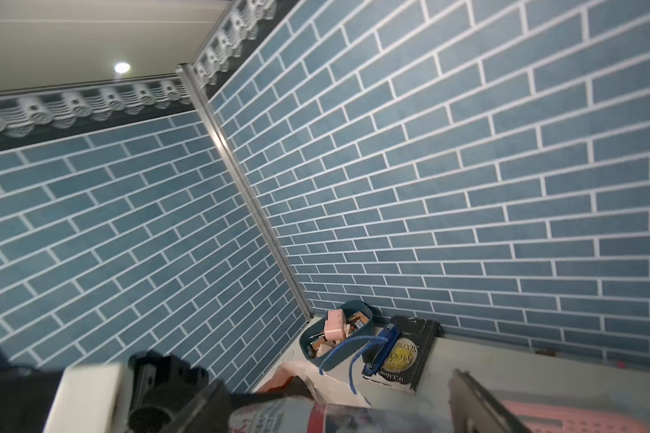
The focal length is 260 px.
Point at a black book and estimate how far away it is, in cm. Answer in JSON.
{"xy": [401, 371], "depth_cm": 67.0}
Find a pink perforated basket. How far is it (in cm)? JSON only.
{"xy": [596, 431], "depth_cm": 39.8}
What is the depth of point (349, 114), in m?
0.609
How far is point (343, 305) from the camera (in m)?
0.940
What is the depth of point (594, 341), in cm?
54.0
